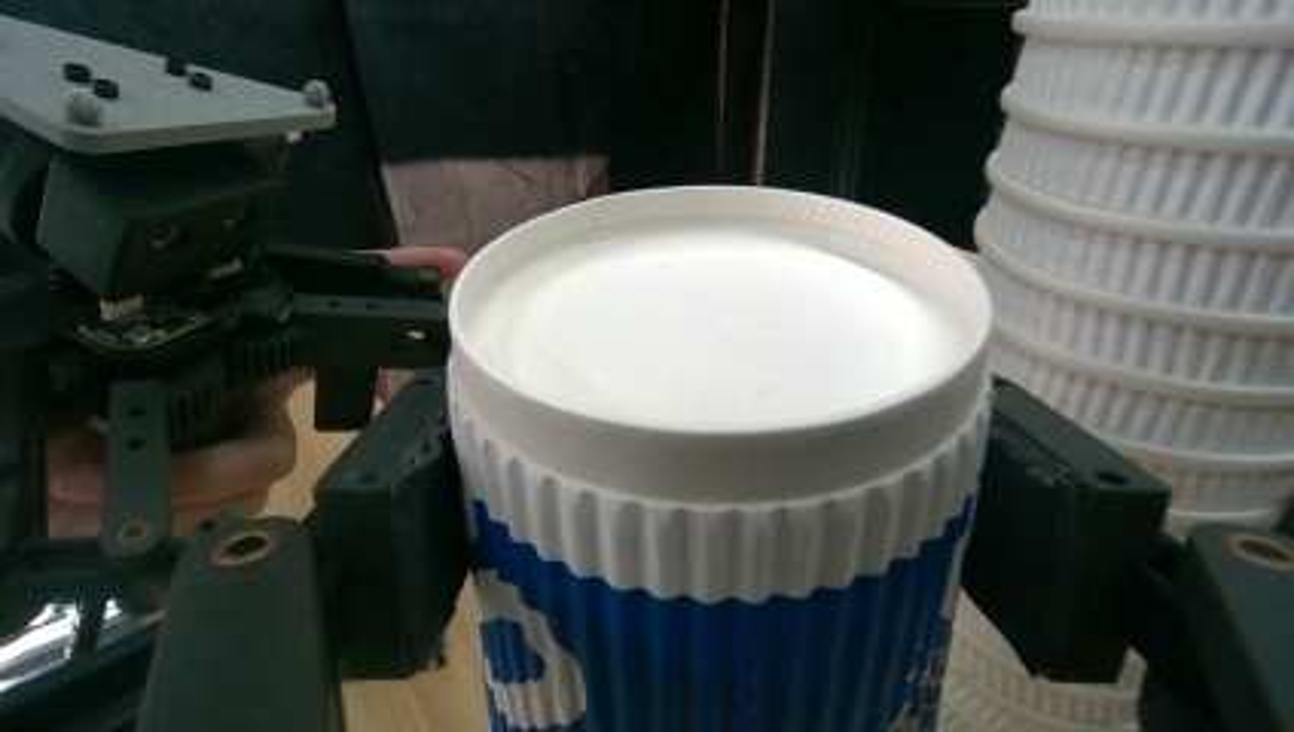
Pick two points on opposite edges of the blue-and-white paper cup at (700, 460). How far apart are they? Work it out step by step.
True size ≈ 5.5 cm
Edge pixels: (462, 460), (981, 460)
Apparent size = 981 − 462 = 519 px
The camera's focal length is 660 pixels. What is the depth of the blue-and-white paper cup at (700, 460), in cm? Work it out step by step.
Depth = focal length × true size / apparent size = 660 × 5.5 / 519 = 7.0 cm
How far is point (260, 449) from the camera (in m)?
0.195
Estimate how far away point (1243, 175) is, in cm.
10.6
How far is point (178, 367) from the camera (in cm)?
16.0
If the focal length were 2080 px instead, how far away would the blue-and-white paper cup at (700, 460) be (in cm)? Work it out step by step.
Depth = focal length × true size / apparent size = 2080 × 5.5 / 519 = 22.0 cm
